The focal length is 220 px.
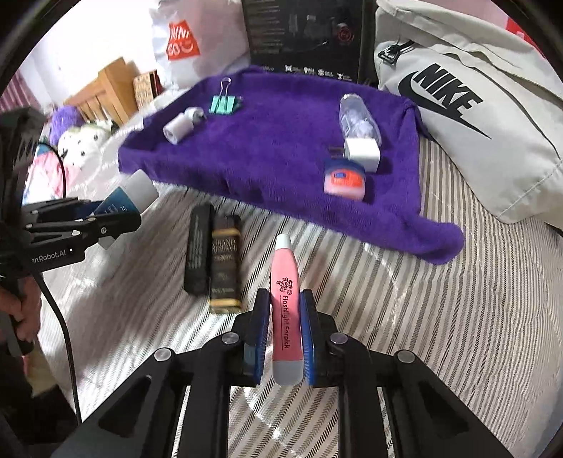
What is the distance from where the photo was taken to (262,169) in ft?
0.68

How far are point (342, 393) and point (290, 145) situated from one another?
220mm

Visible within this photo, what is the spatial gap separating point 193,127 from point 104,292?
22.6cm

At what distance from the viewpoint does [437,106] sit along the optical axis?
174 mm

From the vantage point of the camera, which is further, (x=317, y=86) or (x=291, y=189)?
(x=317, y=86)

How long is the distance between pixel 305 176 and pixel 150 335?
19.1 centimetres

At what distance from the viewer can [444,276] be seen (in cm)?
13.8

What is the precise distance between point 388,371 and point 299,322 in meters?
0.06

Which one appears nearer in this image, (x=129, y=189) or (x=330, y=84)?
(x=129, y=189)

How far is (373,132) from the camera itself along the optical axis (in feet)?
0.63

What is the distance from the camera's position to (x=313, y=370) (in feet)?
0.21

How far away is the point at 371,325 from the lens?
129 mm

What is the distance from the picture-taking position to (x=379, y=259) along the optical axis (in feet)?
0.50

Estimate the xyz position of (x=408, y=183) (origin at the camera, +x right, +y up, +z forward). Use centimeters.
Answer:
(9.6, 3.6, 14.5)

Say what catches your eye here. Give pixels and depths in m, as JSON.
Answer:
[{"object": "pink pen", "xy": [286, 301], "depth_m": 0.112}]

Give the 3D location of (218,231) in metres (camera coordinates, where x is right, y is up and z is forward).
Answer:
(-0.050, -0.002, 0.169)

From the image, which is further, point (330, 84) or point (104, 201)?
point (330, 84)

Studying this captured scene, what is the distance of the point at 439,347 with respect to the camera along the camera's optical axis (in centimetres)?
11.1
